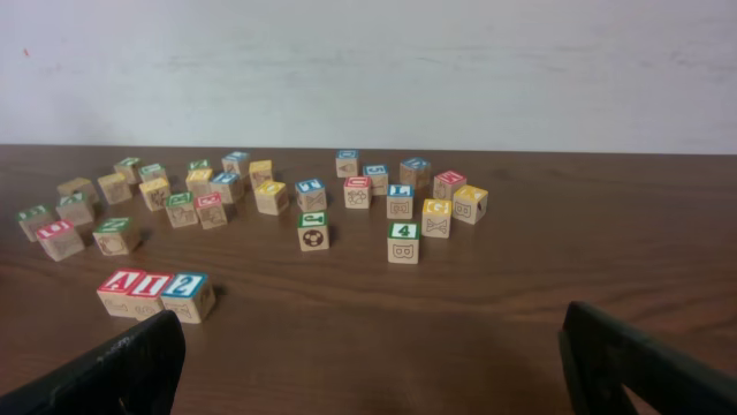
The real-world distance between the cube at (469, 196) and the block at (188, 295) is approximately 29.8 cm.
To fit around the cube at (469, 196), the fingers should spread 4.2 cm.
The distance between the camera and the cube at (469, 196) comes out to 42.0 cm.
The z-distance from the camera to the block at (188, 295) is 30.3 cm.
